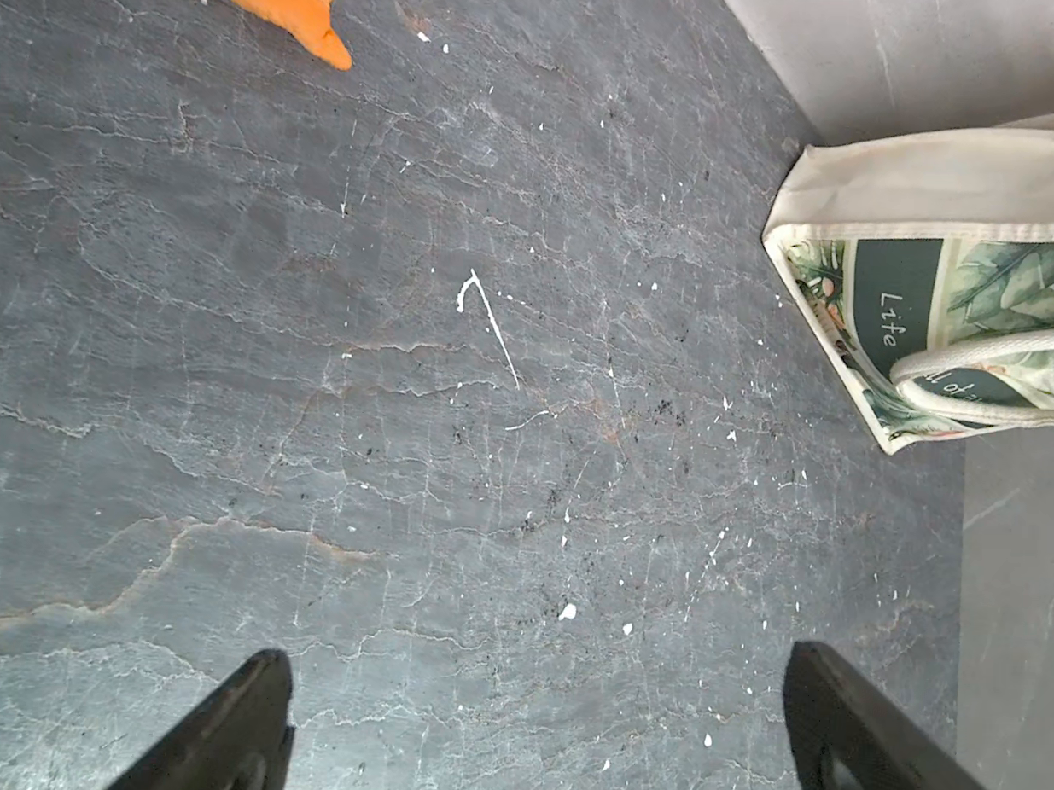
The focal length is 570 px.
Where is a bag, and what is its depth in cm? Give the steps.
Location: (992, 266)
Opposite edges: (971, 129), (1020, 427)
Size in pixels = sqrt((1020 - 971)^2 + (427 - 129)^2) = 302 px
True size: about 22.3 cm
Depth = focal length * true size / size in pixels = 570 * 22.3 / 302 = 42.1 cm
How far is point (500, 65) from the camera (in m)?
0.35
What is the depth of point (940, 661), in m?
0.62
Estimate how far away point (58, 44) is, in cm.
22.0
